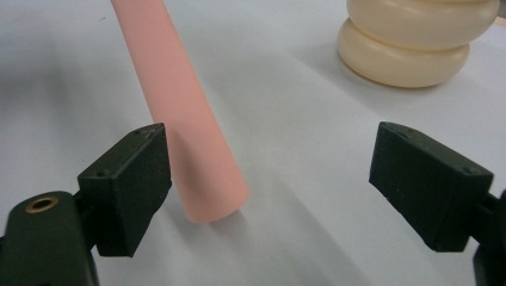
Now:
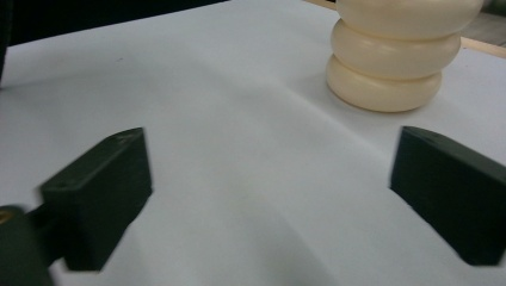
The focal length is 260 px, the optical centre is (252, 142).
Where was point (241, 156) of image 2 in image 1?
[241, 129]
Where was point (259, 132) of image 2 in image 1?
[262, 104]
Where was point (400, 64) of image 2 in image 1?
[426, 32]
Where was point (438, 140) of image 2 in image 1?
on the gripper
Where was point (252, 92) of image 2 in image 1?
[255, 60]
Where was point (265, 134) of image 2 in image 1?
[268, 106]
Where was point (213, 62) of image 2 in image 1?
[212, 25]
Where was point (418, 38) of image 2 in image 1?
[452, 0]
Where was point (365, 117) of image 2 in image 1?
[379, 92]
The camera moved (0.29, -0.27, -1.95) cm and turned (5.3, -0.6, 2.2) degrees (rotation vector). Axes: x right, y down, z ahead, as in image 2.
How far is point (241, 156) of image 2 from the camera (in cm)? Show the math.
In image 1: (241, 129)
Lens distortion: small
With the camera's turn undone = (241, 129) rotated by (-5.3, 0.6, -2.2) degrees = (244, 153)
Parallax in x = 244 − 241 = 3 px, too small to triangulate
Depth ≈ 19.9 cm
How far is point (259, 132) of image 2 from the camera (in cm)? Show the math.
In image 1: (262, 104)
Lens distortion: small
With the camera's turn undone = (262, 104) rotated by (-5.3, 0.6, -2.2) degrees = (264, 128)
Parallax in x = 264 − 259 = 5 px, too small to triangulate
Depth ≈ 21.8 cm
